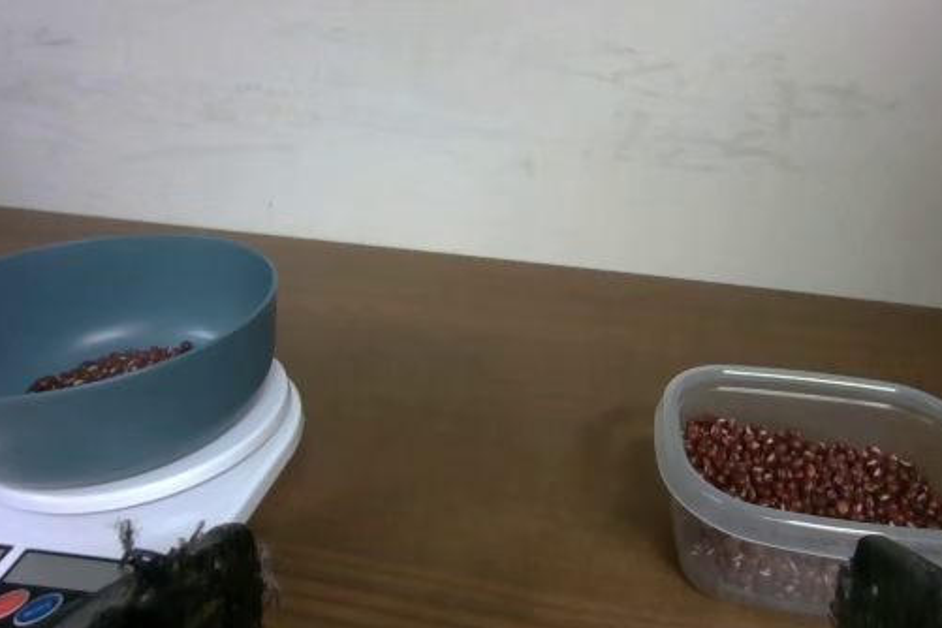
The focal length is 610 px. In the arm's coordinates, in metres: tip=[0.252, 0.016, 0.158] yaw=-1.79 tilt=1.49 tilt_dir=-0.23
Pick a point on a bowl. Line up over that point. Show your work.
Bowl: at (68, 301)
Spot straight below the gripper: below the image
Gap right in the image ≈ -0.275 m
Gap up in the image ≈ 0.243 m
Image right, in the arm's axes = (cos(yaw), sin(yaw)) = (cos(-1.79), sin(-1.79)) = (-0.217, -0.976)
Image up, in the arm's axes = (-sin(yaw), cos(yaw)) = (0.976, -0.217)
Move = gap right × image right + gap up × image up = -0.275 × (-0.217, -0.976) + 0.243 × (0.976, -0.217) = (0.297, 0.216) m
Target = tip + move = (0.252, 0.016) + (0.297, 0.216) = (0.549, 0.232) m
Length of the move = √(0.297² + 0.216²) = 0.367 m
Already lined up (within 0.02 m)? 0.367 ≥ 0.02, so no
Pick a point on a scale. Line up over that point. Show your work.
Scale: at (40, 534)
Spot straight below the gripper: below the image
Gap right in the image ≈ -0.220 m
Gap up in the image ≈ 0.123 m
Image right, in the arm's axes = (cos(yaw), sin(yaw)) = (cos(-1.79), sin(-1.79)) = (-0.217, -0.976)
Image up, in the arm's axes = (-sin(yaw), cos(yaw)) = (0.976, -0.217)
Move = gap right × image right + gap up × image up = -0.220 × (-0.217, -0.976) + 0.123 × (0.976, -0.217) = (0.168, 0.188) m
Target = tip + move = (0.252, 0.016) + (0.168, 0.188) = (0.420, 0.204) m
Length of the move = √(0.168² + 0.188²) = 0.252 m
Already lined up (within 0.02 m)? 0.252 ≥ 0.02, so no
